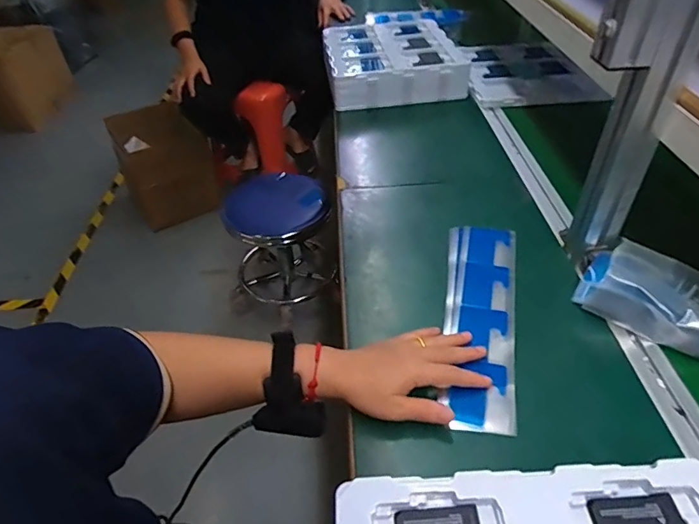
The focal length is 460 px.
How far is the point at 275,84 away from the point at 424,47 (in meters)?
0.803

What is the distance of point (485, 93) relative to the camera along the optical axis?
3.060 ft

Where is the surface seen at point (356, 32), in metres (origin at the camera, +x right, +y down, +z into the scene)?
(0.017, -0.549, 1.104)

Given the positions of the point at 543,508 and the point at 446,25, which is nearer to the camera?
the point at 543,508

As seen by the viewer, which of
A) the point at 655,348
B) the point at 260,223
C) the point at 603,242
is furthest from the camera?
the point at 260,223

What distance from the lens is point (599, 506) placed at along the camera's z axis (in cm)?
32.5

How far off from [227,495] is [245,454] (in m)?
0.056

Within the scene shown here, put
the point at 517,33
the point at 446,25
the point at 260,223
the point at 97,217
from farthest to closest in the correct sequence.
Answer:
the point at 97,217
the point at 517,33
the point at 260,223
the point at 446,25

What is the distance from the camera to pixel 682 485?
327 millimetres

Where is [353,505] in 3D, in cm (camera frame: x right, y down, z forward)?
(0.3, 17.5, 33.2)

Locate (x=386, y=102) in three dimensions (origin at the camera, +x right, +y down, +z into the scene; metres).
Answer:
(0.076, -0.327, 0.949)

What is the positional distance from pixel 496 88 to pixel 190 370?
2.685ft

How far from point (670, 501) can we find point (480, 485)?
0.132m

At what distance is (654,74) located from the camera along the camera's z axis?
426 mm

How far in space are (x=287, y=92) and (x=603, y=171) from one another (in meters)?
1.371

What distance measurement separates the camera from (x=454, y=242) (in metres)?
0.626

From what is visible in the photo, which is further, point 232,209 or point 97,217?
point 97,217

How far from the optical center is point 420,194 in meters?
0.733

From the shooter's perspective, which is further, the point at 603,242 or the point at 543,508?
the point at 603,242

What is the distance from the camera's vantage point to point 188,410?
0.441 m

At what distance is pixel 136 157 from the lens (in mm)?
1670

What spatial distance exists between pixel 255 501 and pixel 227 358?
0.238 meters

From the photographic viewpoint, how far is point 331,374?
1.413 ft
